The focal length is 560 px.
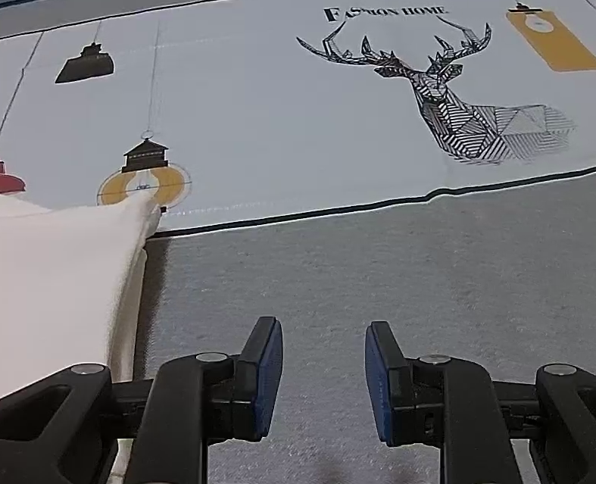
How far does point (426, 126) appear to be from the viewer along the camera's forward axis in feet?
1.297

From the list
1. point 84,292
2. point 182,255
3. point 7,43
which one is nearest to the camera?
point 84,292

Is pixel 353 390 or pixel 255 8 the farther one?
pixel 255 8

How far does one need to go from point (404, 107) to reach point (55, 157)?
26.3 centimetres

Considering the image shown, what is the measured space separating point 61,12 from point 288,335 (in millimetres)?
473

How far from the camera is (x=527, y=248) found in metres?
0.319

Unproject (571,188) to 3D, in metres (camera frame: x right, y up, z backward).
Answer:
(0.184, 0.034, -0.349)

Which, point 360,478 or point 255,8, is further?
point 255,8

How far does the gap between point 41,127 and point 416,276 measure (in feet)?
1.028

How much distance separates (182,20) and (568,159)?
37.8cm

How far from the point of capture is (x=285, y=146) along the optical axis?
387mm

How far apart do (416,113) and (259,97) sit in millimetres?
121

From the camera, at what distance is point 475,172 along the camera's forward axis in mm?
362

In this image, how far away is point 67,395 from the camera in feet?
0.283

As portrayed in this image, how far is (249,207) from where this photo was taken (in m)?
0.352

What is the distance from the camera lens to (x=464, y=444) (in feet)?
0.233

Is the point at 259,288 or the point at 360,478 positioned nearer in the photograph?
the point at 360,478

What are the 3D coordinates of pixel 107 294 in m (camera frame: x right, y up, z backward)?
(-0.097, -0.027, -0.277)

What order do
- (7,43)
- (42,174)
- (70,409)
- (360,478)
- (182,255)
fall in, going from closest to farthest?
(70,409)
(360,478)
(182,255)
(42,174)
(7,43)

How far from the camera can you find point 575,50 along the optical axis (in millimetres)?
462

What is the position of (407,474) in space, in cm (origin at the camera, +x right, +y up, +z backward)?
(4.8, -10.6, -23.9)

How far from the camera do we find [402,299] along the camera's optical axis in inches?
11.89

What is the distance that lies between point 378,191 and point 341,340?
11.0 centimetres
